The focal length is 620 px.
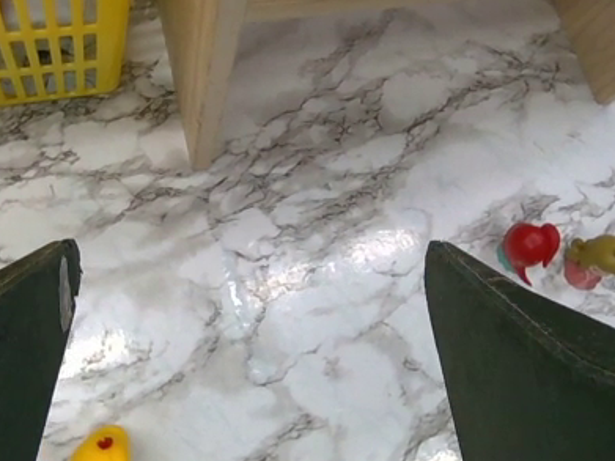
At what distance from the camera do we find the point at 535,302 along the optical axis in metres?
0.105

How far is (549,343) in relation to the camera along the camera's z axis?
0.088 meters

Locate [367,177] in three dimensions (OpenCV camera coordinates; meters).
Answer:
(0.049, -0.045, 0.511)

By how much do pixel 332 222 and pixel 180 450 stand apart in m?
0.201

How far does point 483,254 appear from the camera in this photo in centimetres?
51.6

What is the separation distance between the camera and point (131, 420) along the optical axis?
16.67 inches

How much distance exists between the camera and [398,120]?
0.532 meters

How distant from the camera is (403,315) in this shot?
48.7 cm

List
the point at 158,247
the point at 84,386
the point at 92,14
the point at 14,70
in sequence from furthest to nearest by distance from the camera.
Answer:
the point at 158,247, the point at 84,386, the point at 14,70, the point at 92,14

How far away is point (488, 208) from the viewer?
0.528 metres

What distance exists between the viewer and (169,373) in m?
0.437

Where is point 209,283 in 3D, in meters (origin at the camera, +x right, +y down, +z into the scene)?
(-0.073, 0.039, 0.459)

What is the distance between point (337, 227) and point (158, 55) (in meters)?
0.205

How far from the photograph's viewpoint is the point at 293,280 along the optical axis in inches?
18.68

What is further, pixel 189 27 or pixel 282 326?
pixel 282 326

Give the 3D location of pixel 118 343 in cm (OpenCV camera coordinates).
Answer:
(-13.3, 7.9, 43.4)

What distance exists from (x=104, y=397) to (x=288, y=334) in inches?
5.35

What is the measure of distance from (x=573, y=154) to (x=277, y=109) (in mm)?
273

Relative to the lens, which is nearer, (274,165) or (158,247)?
(158,247)

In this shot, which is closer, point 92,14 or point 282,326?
point 92,14

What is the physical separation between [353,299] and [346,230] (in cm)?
5.5

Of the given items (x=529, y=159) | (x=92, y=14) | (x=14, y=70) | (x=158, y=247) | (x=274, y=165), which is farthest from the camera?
(x=529, y=159)

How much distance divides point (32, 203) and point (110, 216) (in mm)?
58
